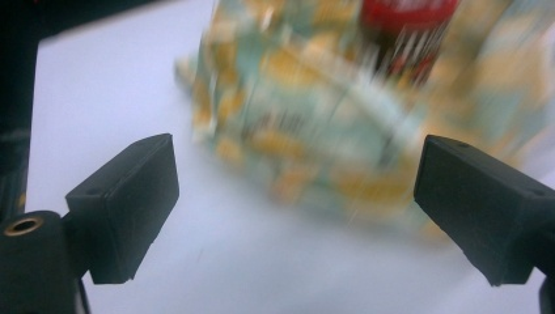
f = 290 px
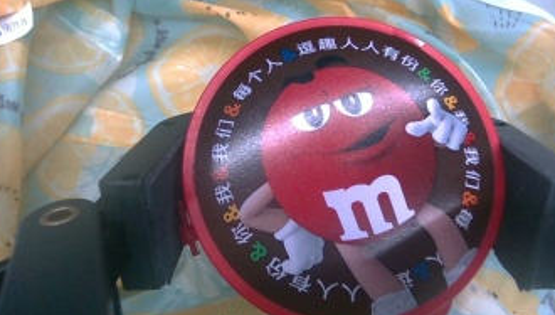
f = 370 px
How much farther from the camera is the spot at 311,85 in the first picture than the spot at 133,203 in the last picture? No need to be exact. 10 cm.
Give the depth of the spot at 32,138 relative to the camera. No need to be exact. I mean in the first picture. 26 cm.
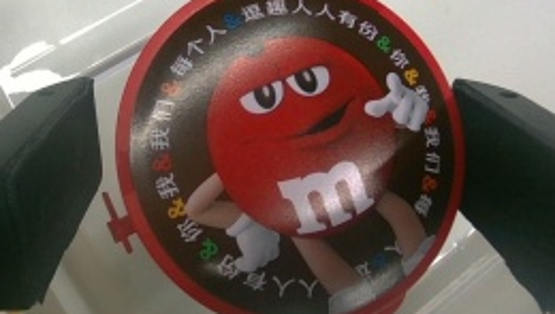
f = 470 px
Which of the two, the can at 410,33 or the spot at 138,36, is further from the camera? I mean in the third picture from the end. The spot at 138,36.
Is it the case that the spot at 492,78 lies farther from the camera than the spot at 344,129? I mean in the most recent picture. Yes.
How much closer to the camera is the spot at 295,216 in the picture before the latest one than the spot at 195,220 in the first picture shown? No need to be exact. 11 cm.
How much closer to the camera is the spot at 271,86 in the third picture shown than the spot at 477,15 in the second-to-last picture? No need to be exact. 6 cm.
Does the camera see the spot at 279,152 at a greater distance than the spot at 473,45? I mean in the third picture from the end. No.
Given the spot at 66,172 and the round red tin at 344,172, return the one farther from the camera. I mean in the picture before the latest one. The spot at 66,172.
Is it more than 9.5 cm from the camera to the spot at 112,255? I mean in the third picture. Yes.
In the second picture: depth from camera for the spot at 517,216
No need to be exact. 8 cm.
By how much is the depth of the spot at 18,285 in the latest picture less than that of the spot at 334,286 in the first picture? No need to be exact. 9 cm.
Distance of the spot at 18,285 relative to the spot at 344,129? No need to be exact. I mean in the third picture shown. 6 cm.
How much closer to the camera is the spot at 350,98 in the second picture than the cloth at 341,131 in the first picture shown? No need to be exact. 8 cm.
